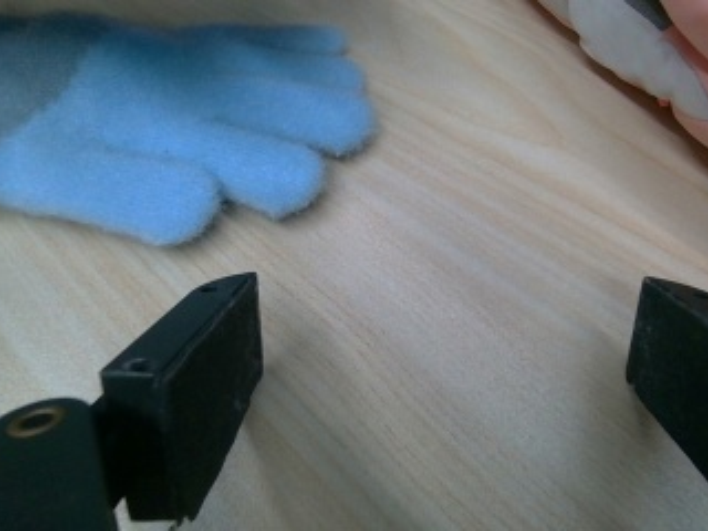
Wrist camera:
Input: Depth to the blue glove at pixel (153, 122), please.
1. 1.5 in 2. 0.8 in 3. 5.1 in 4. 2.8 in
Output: 3. 5.1 in
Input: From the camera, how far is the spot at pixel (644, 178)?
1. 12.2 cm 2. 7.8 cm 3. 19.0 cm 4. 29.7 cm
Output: 1. 12.2 cm
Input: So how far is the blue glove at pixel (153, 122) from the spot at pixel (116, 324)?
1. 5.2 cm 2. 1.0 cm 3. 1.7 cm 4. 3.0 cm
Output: 1. 5.2 cm
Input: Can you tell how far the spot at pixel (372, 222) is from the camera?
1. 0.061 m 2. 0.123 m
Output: 2. 0.123 m
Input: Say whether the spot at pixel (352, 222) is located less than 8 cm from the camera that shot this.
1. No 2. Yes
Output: 1. No
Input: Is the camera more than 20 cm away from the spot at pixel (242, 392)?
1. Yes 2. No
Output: 2. No
